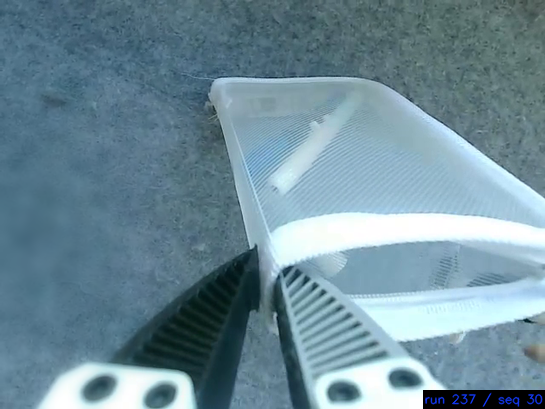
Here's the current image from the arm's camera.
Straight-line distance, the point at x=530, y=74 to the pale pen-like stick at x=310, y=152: 21.3 centimetres.
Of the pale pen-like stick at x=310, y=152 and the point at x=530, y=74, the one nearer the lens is the pale pen-like stick at x=310, y=152.
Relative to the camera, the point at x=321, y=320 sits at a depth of 9.8 centimetres.
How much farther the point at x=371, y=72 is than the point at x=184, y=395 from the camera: 23.7 centimetres.
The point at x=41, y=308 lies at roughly 28.0 centimetres from the camera.
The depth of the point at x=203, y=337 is 9.3 centimetres.
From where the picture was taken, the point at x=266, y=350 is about 29.1 centimetres away.
